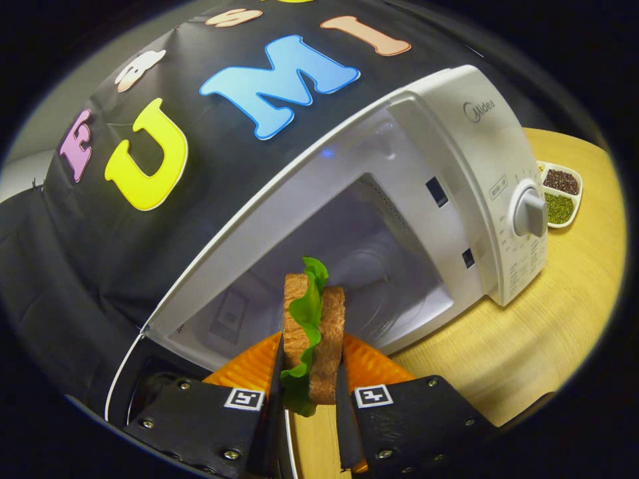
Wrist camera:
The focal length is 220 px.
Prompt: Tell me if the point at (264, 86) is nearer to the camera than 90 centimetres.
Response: Yep.

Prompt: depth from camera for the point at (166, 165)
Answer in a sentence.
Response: The distance between the lens and the point at (166, 165) is 41.9 centimetres.

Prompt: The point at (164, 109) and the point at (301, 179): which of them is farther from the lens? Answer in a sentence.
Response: Of the pair the point at (164, 109) and the point at (301, 179), the one farther out is the point at (164, 109).

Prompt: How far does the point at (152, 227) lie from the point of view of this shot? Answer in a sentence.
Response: The point at (152, 227) has a depth from the camera of 47.6 centimetres.

